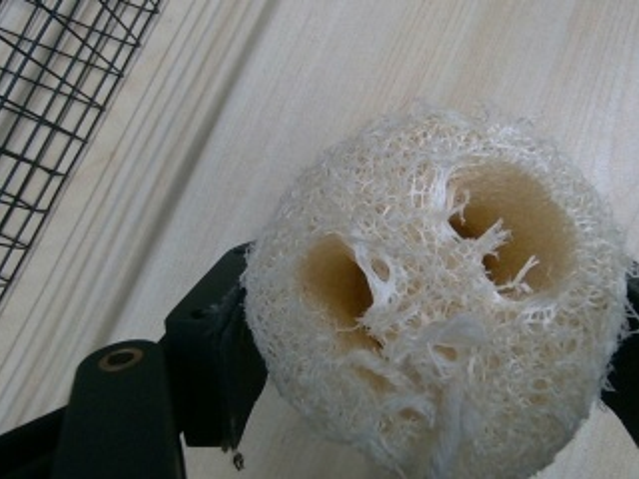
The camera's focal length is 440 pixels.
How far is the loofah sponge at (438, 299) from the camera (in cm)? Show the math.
Physical size ≈ 5.7 cm
Edge pixels: (350, 445), (536, 139)
Size in pixels = √((536 − 350)² + (445 − 139)²) = 358 px
Distance from the camera = focal length × physical size ÷ size in pixels = 440 × 5.7 ÷ 358 = 7.0 cm
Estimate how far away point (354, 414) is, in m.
0.063
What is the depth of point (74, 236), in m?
0.147
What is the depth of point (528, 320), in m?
0.065
